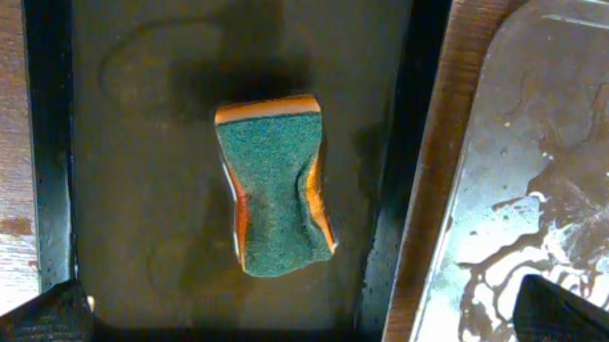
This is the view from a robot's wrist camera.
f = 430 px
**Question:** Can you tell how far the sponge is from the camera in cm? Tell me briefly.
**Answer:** Approximately 22.8 cm.

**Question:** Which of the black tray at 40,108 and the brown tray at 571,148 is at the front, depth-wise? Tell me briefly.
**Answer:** The black tray.

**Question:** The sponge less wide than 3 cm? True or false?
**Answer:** False.

